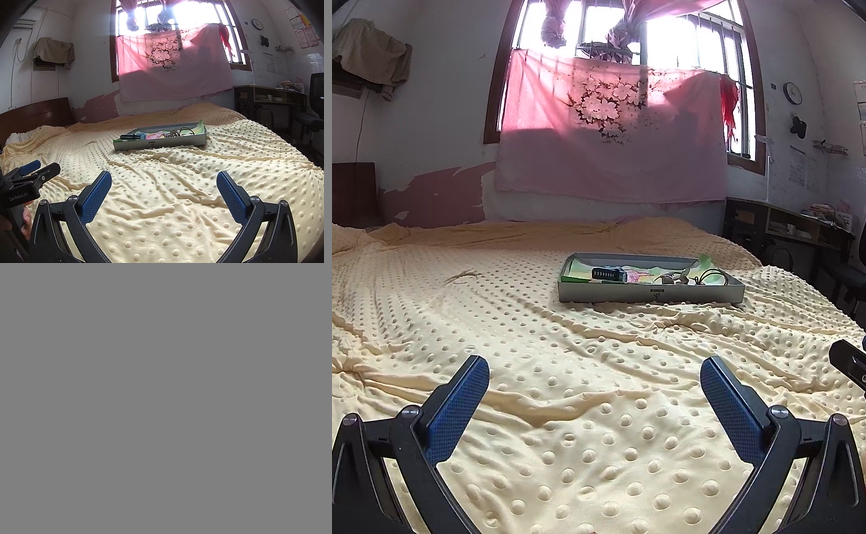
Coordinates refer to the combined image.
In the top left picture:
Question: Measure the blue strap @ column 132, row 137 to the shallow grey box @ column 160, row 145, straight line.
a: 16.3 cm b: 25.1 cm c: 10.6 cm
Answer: c

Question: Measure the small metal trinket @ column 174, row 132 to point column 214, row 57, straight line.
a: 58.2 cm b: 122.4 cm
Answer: b

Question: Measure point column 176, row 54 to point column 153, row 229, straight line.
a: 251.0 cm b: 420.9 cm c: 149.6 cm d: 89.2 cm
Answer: c

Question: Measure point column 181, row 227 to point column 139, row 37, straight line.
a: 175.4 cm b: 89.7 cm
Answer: a

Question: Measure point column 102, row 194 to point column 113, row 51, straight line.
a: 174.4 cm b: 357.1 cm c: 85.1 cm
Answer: a

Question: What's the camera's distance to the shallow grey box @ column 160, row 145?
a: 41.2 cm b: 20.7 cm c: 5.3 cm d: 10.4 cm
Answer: a

